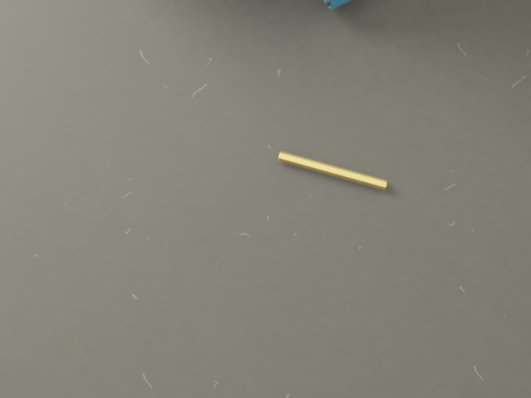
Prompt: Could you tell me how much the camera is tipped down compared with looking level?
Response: 85°

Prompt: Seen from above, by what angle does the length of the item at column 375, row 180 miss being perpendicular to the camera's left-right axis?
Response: 71°

